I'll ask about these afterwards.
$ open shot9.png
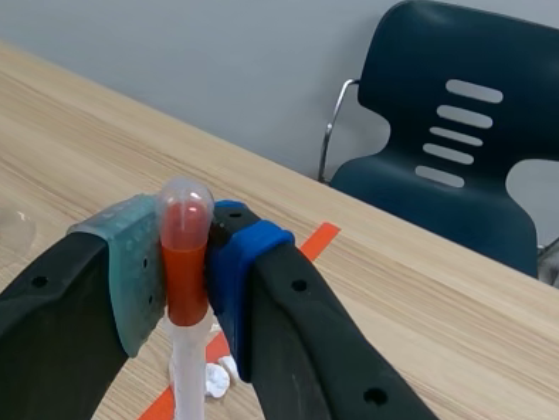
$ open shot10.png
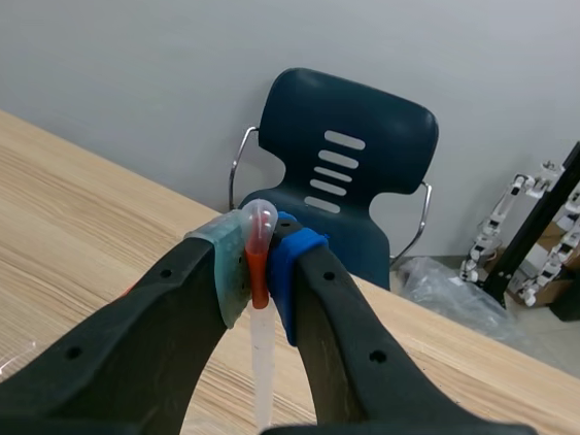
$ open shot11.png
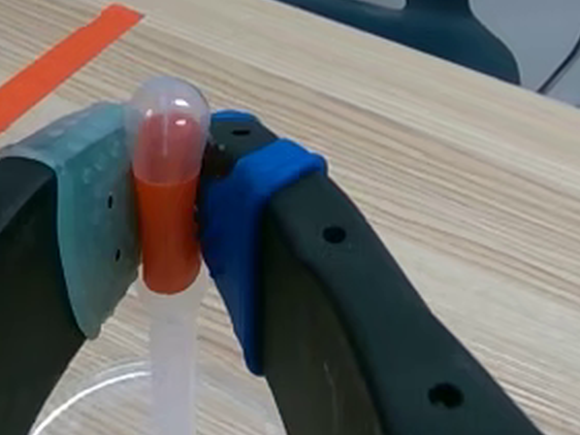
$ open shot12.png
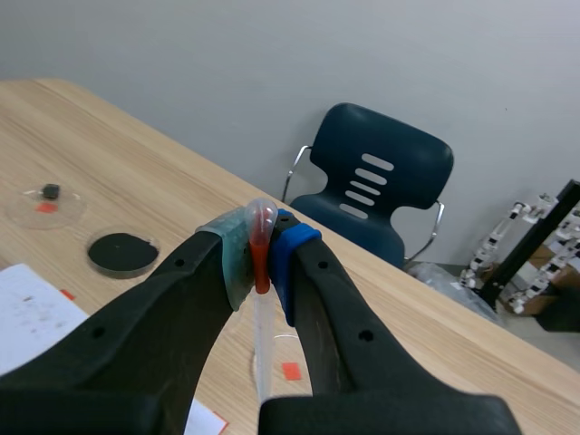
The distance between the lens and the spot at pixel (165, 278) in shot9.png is 109 mm.
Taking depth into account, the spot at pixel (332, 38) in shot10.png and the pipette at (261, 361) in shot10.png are 1056 mm apart.
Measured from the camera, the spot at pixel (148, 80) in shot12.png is 1068 mm away.
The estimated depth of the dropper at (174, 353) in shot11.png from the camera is 122 mm.
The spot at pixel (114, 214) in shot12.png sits 518 mm from the camera.
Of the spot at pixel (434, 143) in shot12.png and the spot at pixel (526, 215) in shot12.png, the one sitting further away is the spot at pixel (526, 215) in shot12.png.
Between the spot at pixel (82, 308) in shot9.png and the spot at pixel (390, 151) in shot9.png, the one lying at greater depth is the spot at pixel (390, 151) in shot9.png.
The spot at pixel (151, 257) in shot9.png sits 102 mm from the camera.
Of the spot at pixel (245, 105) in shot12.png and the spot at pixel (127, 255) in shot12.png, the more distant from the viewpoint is the spot at pixel (245, 105) in shot12.png.
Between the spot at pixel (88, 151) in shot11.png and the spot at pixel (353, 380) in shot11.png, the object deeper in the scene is the spot at pixel (88, 151) in shot11.png.
